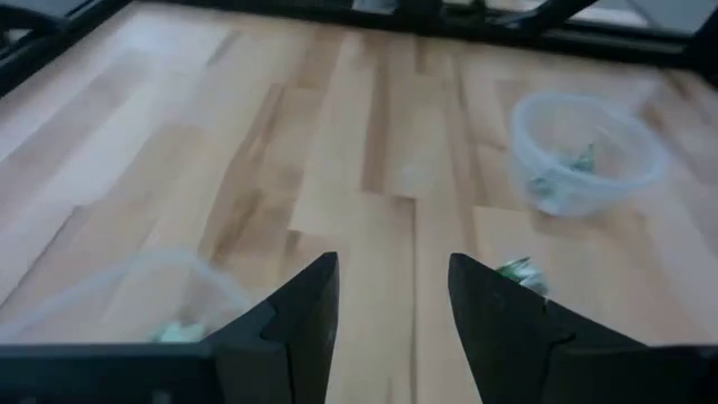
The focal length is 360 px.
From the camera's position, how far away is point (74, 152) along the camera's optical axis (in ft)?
0.917

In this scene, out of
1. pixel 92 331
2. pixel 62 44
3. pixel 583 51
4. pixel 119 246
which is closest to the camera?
pixel 92 331

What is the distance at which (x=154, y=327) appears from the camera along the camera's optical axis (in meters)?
0.200

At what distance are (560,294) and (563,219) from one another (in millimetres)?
70

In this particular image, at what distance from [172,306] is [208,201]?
80mm

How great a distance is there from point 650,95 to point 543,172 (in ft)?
0.933

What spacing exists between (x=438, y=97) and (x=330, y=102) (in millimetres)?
113

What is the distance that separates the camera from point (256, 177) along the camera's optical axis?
27.8 cm

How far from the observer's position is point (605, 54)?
0.462 metres

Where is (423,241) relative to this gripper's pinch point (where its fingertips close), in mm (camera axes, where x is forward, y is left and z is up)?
(141, -32, -6)

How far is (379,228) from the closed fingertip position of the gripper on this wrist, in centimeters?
14.5

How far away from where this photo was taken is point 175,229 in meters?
0.242

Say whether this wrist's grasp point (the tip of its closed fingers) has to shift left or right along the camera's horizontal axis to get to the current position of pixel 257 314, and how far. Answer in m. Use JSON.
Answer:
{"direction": "left", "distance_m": 0.030}

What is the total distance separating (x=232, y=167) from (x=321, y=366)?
23.2 centimetres

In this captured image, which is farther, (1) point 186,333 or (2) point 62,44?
(2) point 62,44

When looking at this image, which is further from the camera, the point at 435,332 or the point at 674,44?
the point at 674,44

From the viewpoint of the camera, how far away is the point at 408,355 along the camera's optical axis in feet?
0.658

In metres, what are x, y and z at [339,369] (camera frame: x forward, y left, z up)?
(0.193, 0.012, -0.087)

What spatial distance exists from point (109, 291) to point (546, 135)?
14.48 inches

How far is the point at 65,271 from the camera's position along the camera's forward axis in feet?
0.712

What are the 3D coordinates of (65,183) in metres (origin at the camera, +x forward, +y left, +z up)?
(0.260, 0.214, 0.016)

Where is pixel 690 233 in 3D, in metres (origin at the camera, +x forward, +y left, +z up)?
(0.282, -0.257, -0.022)

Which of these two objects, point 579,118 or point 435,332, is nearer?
point 435,332

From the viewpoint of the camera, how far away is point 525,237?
0.866ft

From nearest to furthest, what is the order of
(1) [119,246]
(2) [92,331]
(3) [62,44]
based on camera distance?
(2) [92,331], (1) [119,246], (3) [62,44]

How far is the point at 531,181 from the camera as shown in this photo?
0.292 m

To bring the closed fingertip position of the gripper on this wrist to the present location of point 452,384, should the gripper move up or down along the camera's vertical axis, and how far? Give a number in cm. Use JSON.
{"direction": "down", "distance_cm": 7.6}
